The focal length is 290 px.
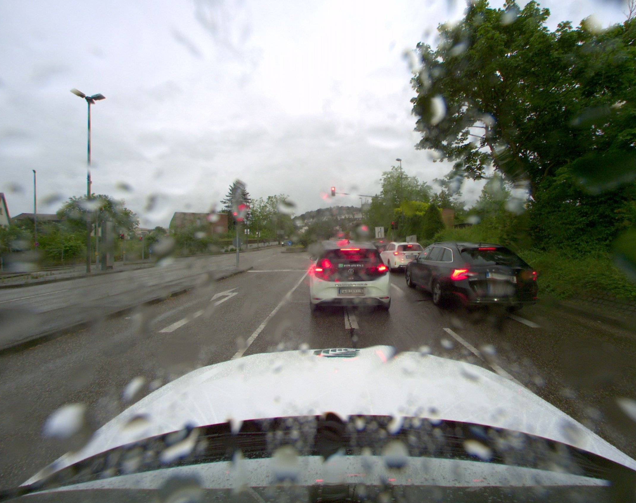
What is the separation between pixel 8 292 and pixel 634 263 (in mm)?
19042

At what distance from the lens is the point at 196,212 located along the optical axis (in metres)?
77.5

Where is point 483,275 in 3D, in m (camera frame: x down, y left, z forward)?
(0.46, -3.20, 5.39)

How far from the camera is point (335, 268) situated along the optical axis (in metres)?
5.88

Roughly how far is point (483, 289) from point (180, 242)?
4214 cm

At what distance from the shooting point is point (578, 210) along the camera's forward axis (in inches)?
319

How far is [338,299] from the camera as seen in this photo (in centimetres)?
581

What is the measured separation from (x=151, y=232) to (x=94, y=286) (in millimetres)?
31469

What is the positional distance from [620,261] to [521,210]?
4067 millimetres

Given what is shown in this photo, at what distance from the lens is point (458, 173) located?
1483 centimetres

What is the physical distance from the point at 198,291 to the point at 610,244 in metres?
12.0

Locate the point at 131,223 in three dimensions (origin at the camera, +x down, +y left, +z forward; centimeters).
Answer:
(-677, 4495, 7184)

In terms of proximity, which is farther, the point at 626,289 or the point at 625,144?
the point at 625,144

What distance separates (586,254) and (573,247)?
384mm

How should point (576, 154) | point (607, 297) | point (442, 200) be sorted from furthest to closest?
point (442, 200) → point (576, 154) → point (607, 297)

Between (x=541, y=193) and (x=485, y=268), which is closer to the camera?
(x=485, y=268)

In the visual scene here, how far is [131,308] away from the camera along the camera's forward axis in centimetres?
669

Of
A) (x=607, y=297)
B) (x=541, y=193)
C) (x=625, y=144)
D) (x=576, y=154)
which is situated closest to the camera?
(x=607, y=297)

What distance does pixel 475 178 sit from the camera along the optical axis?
14.7 meters

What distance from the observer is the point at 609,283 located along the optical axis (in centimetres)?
594

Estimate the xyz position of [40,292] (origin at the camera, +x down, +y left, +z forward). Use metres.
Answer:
(1.39, 9.72, 10.72)

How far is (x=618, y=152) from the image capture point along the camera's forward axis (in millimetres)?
6686

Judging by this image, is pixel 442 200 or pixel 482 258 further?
pixel 442 200
